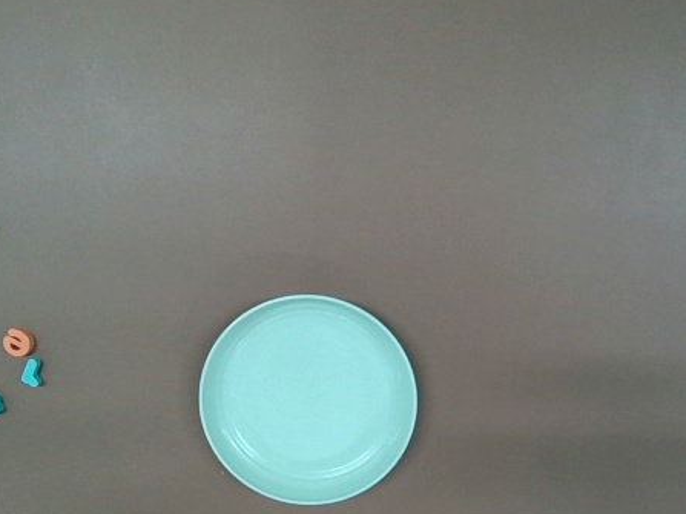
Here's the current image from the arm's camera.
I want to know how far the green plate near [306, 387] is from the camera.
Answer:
That's 55.7 centimetres.
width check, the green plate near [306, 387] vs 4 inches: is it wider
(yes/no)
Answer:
Yes.
